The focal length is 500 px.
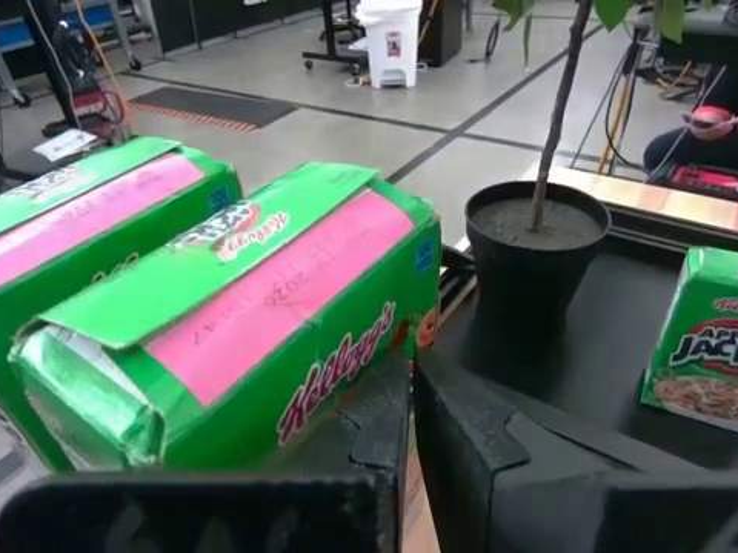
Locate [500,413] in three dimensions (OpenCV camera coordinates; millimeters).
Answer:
(19, 20, 73)

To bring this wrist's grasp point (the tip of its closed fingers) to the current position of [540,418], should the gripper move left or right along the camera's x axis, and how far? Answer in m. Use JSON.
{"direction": "right", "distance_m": 0.048}

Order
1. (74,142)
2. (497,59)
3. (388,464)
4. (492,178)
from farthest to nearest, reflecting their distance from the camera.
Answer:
(497,59) → (74,142) → (492,178) → (388,464)

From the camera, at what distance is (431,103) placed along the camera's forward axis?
337.3 centimetres

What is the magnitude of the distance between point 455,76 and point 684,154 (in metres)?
2.443

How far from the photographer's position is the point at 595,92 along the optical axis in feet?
10.674

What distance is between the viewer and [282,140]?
299.2 centimetres

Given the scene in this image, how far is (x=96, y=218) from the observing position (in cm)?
10.7

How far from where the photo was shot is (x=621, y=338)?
43.4cm

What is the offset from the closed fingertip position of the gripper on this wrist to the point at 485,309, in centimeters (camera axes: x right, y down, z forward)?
(10.1, 1.1, 36.4)

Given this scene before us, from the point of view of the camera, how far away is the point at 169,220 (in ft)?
0.391

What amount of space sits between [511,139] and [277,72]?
7.338 feet

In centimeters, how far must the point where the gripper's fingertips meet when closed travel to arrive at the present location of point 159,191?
7.2

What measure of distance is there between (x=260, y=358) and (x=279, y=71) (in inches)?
178.26

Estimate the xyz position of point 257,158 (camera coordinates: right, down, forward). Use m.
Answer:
(-0.629, -0.662, 2.804)

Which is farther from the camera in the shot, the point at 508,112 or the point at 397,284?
the point at 508,112

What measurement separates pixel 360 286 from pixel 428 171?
260.2 centimetres

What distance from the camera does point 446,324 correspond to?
1.525ft

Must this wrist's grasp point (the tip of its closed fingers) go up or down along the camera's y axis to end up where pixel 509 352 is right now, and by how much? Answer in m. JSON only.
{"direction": "down", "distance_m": 0.046}

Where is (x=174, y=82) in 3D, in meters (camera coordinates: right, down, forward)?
(-1.610, -1.609, 4.097)

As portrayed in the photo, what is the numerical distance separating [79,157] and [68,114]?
0.464 m

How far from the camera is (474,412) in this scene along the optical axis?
2.89 inches

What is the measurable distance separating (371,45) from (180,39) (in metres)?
2.203

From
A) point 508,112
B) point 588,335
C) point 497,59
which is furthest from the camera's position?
point 497,59

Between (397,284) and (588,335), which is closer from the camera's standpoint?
(397,284)

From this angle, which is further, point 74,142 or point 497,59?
point 497,59

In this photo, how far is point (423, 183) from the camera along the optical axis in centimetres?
250.3
